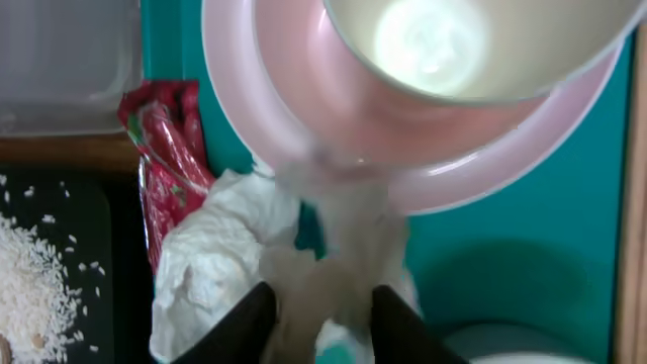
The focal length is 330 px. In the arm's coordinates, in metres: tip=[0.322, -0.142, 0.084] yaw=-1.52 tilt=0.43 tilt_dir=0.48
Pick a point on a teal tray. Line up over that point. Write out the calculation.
Teal tray: at (526, 233)
Where the gripper would land: (321, 298)
Gap right in the image ≈ 0.086 m
Gap up in the image ≈ 0.006 m
Image right, in the arm's axes = (cos(yaw), sin(yaw)) = (cos(-1.52), sin(-1.52)) = (0.051, -0.999)
Image up, in the arm's axes = (-sin(yaw), cos(yaw)) = (0.999, 0.051)
Move = gap right × image right + gap up × image up = 0.086 × (0.051, -0.999) + 0.006 × (0.999, 0.051) = (0.010, -0.086) m
New position = tip + move = (0.322, -0.142) + (0.010, -0.086) = (0.332, -0.228) m
Distance to move = √(0.010² + (-0.086)²) = 0.087 m
Lined up already (within 0.02 m)? 0.087 ≥ 0.02, so no
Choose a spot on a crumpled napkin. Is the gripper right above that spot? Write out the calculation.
Crumpled napkin: at (211, 273)
Where the gripper would land: (321, 298)
Gap right in the image ≈ -0.051 m
Gap up in the image ≈ -0.006 m, after correcting for the viewing angle (in raw pixels, the point is above the landing spot)
Image right, in the arm's axes = (cos(yaw), sin(yaw)) = (cos(-1.52), sin(-1.52)) = (0.051, -0.999)
Image up, in the arm's axes = (-sin(yaw), cos(yaw)) = (0.999, 0.051)
Move = gap right × image right + gap up × image up = -0.051 × (0.051, -0.999) + (-0.006) × (0.999, 0.051) = (-0.009, 0.051) m
New position = tip + move = (0.322, -0.142) + (-0.009, 0.051) = (0.313, -0.091) m
Distance to move = √((-0.009)² + 0.051²) = 0.052 m
Lined up (within 0.02 m)? 0.052 ≥ 0.02, so no
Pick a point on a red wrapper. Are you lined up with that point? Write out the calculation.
Red wrapper: at (162, 152)
Where the gripper would land: (321, 298)
Gap right in the image ≈ -0.095 m
Gap up in the image ≈ 0.044 m
Image right, in the arm's axes = (cos(yaw), sin(yaw)) = (cos(-1.52), sin(-1.52)) = (0.051, -0.999)
Image up, in the arm's axes = (-sin(yaw), cos(yaw)) = (0.999, 0.051)
Move = gap right × image right + gap up × image up = -0.095 × (0.051, -0.999) + 0.044 × (0.999, 0.051) = (0.039, 0.097) m
New position = tip + move = (0.322, -0.142) + (0.039, 0.097) = (0.361, -0.045) m
Distance to move = √(0.039² + 0.097²) = 0.105 m
Lined up (within 0.02 m)? 0.105 ≥ 0.02, so no
